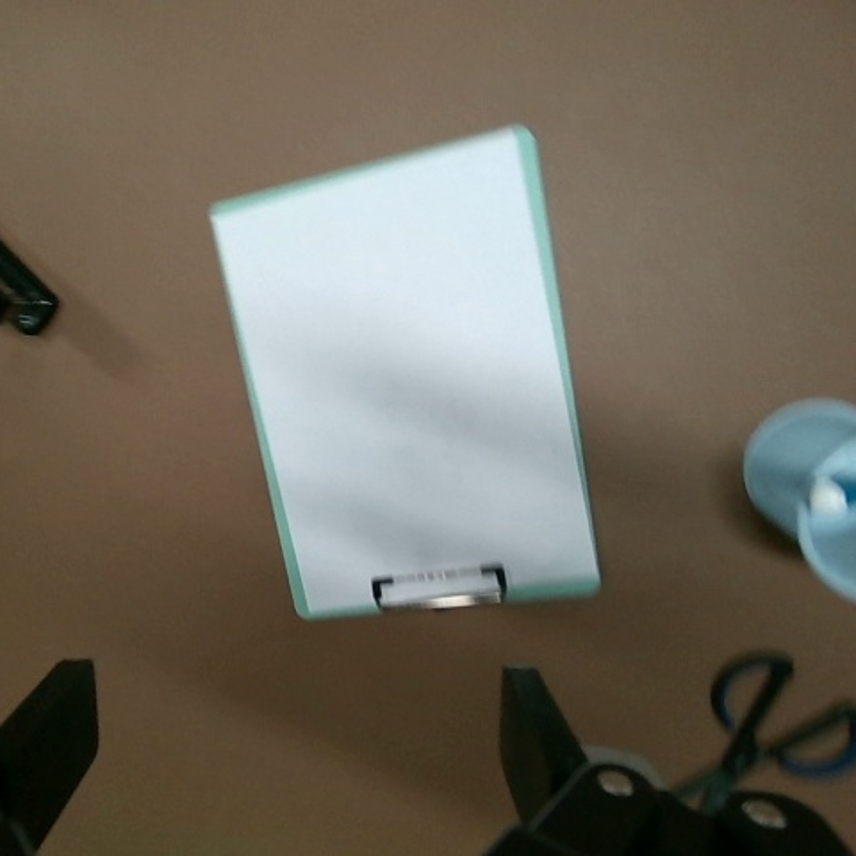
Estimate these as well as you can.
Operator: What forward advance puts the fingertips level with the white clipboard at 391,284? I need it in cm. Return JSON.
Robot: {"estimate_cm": 32}
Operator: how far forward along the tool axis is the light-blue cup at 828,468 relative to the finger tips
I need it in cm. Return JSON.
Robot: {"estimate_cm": 18}
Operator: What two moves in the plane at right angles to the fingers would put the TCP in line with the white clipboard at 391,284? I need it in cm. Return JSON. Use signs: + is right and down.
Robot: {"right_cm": 4, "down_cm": -12}
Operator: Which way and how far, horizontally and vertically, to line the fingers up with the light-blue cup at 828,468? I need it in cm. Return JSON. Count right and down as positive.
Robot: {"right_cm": 25, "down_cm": -2}
